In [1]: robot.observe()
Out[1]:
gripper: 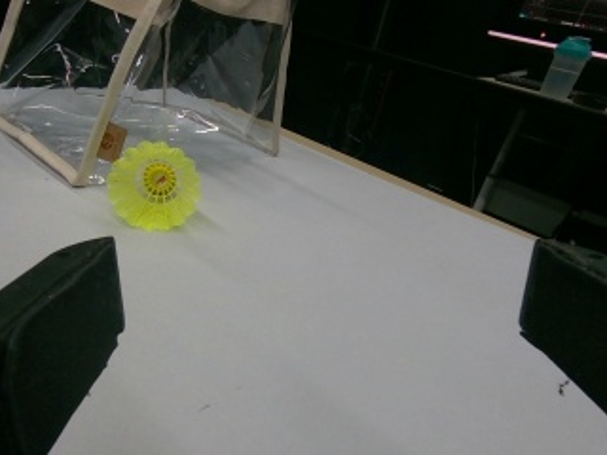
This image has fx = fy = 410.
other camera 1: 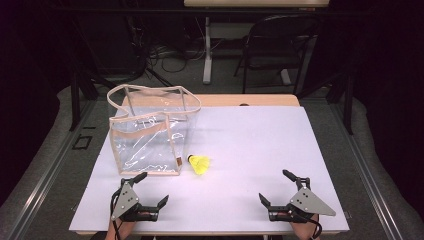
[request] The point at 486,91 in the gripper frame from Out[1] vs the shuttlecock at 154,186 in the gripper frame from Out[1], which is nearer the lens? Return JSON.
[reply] {"value": "shuttlecock at 154,186 in the gripper frame from Out[1]"}
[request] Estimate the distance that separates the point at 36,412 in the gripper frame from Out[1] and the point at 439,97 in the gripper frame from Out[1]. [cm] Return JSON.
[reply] {"value_cm": 191.8}
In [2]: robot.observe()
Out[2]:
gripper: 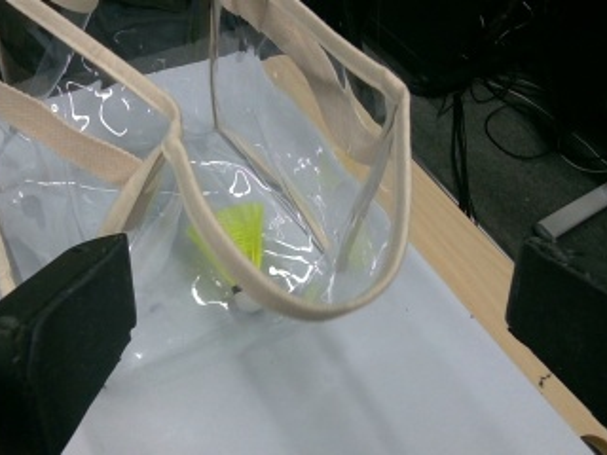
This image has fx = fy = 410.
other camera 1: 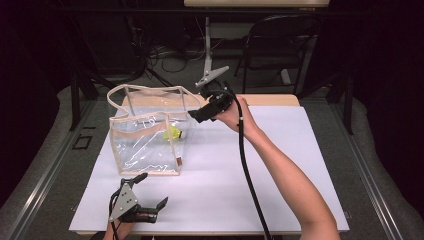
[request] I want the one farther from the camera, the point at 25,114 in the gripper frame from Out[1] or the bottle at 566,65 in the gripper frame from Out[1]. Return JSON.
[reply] {"value": "bottle at 566,65 in the gripper frame from Out[1]"}
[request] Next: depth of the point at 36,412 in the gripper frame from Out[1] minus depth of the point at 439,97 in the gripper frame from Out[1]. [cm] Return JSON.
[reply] {"value_cm": -172.2}
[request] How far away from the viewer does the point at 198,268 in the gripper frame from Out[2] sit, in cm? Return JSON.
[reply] {"value_cm": 34.0}
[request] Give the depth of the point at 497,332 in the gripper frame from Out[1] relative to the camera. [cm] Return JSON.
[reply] {"value_cm": 28.8}
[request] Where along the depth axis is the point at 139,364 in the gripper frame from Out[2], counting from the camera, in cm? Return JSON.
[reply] {"value_cm": 29.0}
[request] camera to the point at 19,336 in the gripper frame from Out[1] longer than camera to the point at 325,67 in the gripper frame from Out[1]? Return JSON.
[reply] {"value": false}
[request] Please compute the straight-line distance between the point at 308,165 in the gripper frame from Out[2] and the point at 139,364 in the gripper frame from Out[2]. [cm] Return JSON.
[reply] {"value_cm": 24.0}
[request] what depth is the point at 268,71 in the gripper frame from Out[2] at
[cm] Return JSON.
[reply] {"value_cm": 49.2}
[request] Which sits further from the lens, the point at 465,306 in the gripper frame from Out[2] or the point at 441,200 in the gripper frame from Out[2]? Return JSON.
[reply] {"value": "point at 441,200 in the gripper frame from Out[2]"}
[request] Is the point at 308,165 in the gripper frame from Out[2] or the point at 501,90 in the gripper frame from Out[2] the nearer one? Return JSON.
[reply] {"value": "point at 308,165 in the gripper frame from Out[2]"}
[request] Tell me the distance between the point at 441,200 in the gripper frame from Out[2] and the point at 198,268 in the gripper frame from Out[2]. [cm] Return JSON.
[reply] {"value_cm": 27.6}
